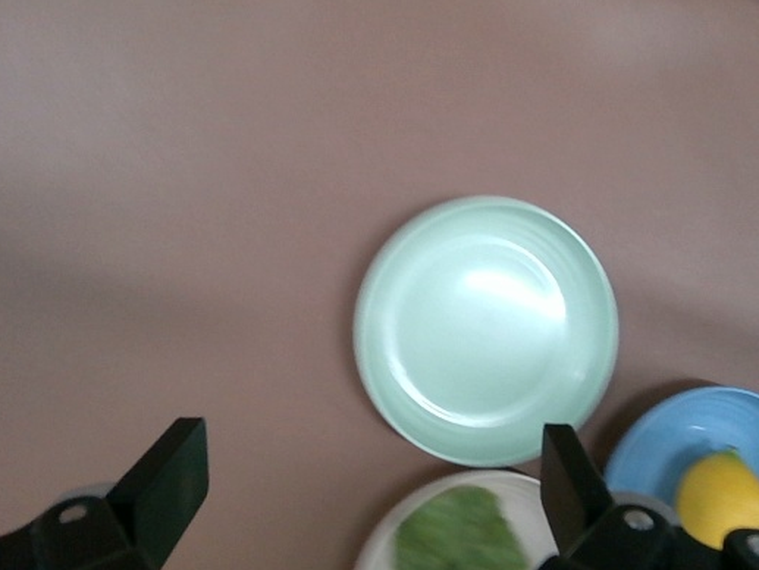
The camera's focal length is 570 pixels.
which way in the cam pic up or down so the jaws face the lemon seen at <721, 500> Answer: Camera frame says down.
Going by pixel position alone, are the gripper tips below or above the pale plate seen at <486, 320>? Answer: The gripper tips appear below the pale plate seen at <486, 320> in the picture.
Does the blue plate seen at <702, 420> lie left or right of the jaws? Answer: From what I can see, right.
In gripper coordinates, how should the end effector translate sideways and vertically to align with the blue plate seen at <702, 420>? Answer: Shift 24.7 centimeters right and 11.5 centimeters down.
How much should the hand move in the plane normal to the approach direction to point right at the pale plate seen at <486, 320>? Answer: It's 6.8 centimeters right and 2.7 centimeters down in the gripper's frame.
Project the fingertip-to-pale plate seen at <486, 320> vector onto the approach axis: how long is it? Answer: That'd be 27.1 centimeters.
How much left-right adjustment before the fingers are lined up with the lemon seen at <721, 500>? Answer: For the lemon seen at <721, 500>: 23.6 centimeters right.
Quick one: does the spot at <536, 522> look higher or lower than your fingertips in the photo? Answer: The spot at <536, 522> is lower in the photo.
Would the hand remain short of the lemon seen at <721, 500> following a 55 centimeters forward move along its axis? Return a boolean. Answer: False
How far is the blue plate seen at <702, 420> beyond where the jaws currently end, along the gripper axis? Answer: About 28.8 centimeters, forward only.
